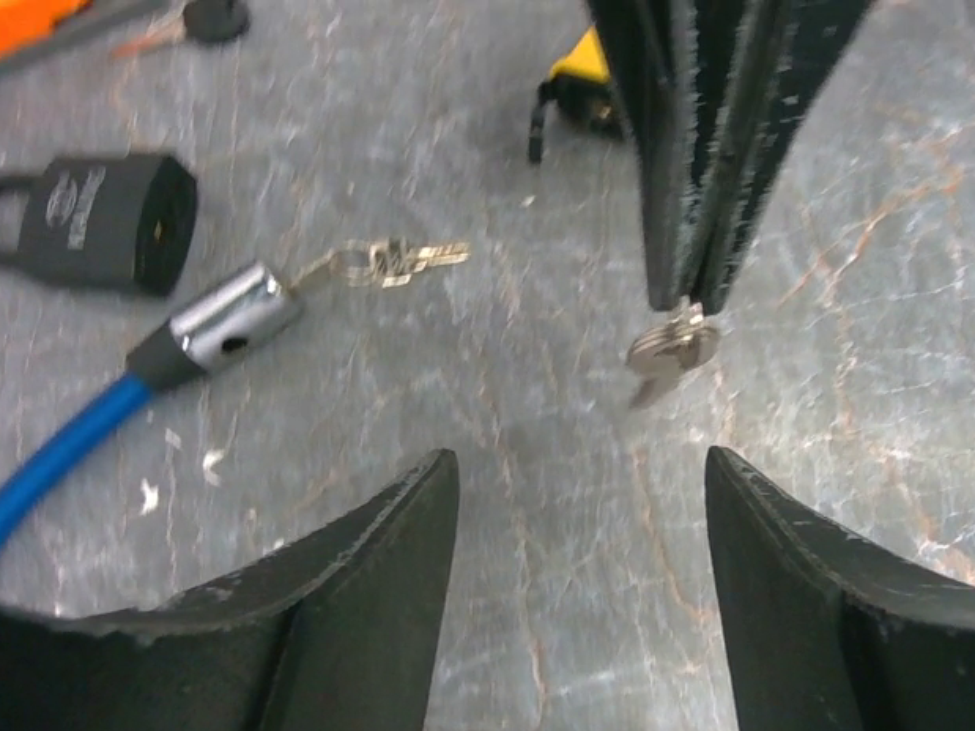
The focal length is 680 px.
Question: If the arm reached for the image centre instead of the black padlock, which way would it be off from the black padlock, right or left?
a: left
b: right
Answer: b

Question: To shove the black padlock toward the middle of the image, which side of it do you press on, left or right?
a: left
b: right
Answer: a

